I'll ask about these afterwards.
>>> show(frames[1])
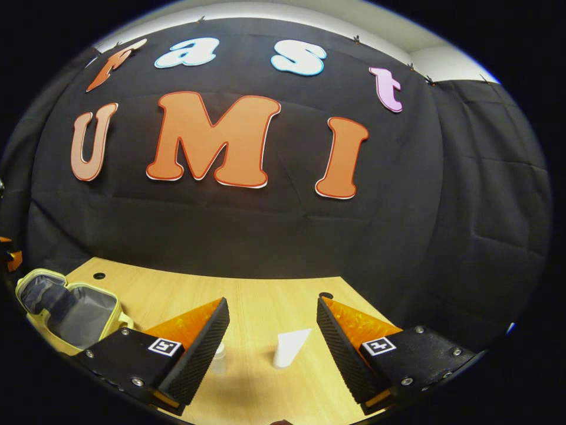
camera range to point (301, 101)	44 centimetres
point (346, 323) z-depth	10 centimetres
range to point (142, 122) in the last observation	35 centimetres
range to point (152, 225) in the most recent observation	47 centimetres
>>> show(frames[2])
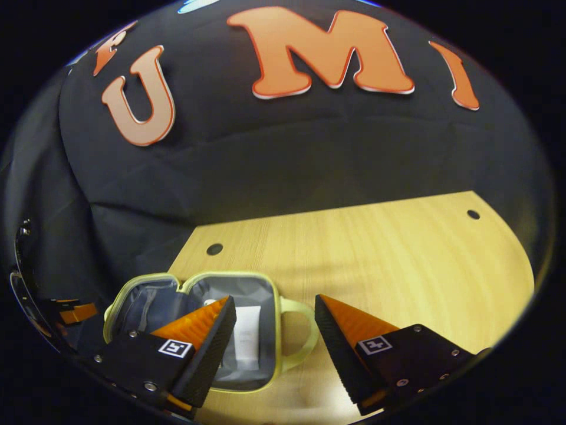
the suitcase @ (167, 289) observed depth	33 centimetres
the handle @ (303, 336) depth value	26 centimetres
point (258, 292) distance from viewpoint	32 centimetres
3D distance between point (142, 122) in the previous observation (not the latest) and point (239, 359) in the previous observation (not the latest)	71 centimetres
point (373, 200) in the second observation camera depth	51 centimetres
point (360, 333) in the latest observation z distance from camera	8 centimetres
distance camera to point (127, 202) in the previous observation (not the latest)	42 centimetres
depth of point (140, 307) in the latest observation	29 centimetres
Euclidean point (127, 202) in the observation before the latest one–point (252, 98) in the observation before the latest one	49 centimetres
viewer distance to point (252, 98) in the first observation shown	40 centimetres
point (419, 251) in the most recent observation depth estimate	36 centimetres
